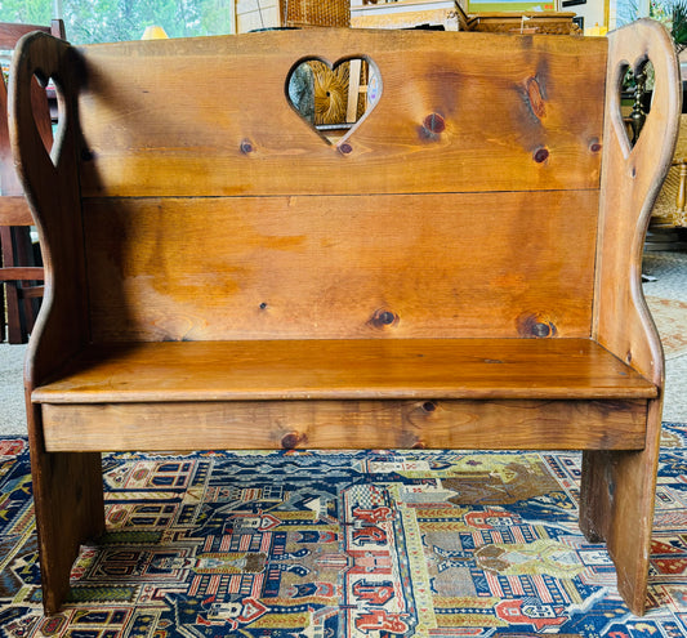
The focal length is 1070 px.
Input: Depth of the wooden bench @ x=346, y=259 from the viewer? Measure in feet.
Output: 7.1 ft.
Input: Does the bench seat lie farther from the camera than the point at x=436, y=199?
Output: No.
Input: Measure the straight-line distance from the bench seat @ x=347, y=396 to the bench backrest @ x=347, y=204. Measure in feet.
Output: 1.5 ft.
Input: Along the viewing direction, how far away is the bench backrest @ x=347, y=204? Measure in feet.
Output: 7.0 ft.
